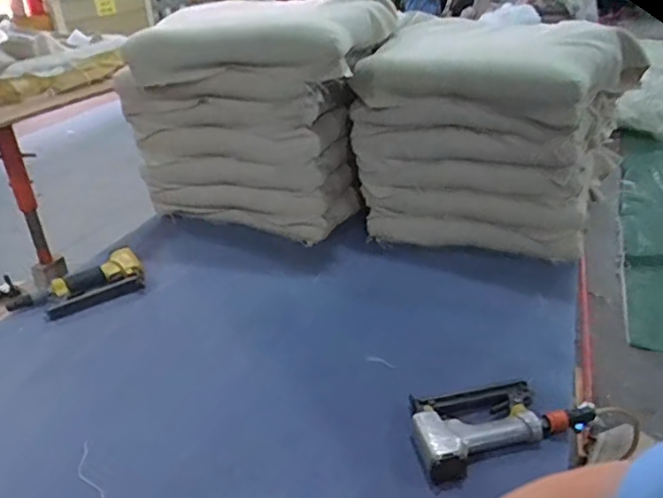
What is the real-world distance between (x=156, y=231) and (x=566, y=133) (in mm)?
896

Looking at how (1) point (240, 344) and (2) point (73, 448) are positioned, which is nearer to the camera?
(2) point (73, 448)

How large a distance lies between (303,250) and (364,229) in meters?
0.145

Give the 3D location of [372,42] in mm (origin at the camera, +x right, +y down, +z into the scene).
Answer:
(87, -438, 1224)

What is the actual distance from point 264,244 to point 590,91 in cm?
74.2

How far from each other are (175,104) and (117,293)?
40.8cm

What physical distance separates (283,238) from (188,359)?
0.412 meters

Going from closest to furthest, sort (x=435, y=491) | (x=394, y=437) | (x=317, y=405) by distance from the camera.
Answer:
(x=435, y=491), (x=394, y=437), (x=317, y=405)

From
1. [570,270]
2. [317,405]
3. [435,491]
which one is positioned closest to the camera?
[435,491]

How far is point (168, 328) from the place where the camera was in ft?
3.394

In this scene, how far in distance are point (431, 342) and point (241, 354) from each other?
339 millimetres

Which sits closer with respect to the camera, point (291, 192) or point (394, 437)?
point (394, 437)

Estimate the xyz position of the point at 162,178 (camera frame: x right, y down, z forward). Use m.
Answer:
(-0.392, -0.163, 1.337)

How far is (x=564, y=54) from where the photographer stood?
1.007 metres

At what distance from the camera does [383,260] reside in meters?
1.180

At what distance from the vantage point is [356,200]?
1.292 meters

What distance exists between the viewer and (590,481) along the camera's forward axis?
378 mm

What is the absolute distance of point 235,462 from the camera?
799 millimetres

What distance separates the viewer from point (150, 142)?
128.5 cm

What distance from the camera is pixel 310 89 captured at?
1097mm

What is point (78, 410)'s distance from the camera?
0.868m

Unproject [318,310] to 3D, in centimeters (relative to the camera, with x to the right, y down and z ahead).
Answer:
(-2.5, 11.6, 107.4)

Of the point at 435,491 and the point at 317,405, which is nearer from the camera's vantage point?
the point at 435,491
